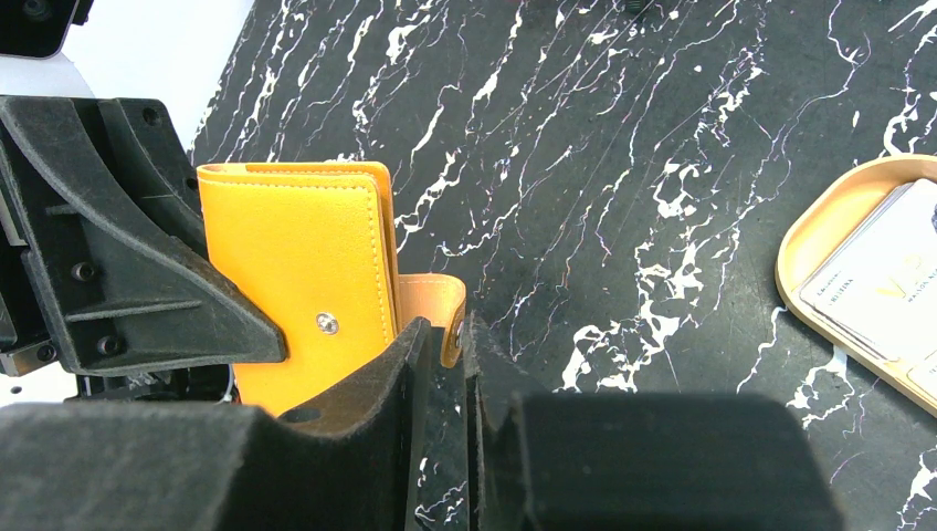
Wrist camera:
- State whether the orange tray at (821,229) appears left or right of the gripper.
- right
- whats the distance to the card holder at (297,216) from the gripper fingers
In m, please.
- ~0.058 m
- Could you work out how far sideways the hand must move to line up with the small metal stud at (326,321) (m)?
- left by 0.041 m
